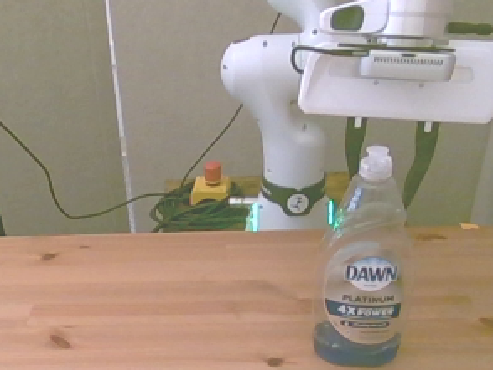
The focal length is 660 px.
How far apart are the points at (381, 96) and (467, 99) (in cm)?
8.3
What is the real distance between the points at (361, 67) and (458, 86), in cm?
9.7
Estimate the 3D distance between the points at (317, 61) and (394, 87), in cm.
8.3
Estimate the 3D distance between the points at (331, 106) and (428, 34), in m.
0.113
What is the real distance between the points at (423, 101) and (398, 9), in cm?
9.6
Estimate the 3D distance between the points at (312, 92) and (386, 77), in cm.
7.5
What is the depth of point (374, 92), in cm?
67.6
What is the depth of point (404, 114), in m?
0.678
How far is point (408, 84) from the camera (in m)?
0.667
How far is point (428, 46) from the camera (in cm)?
65.1
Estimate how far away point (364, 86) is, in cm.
67.6
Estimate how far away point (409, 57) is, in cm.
64.7
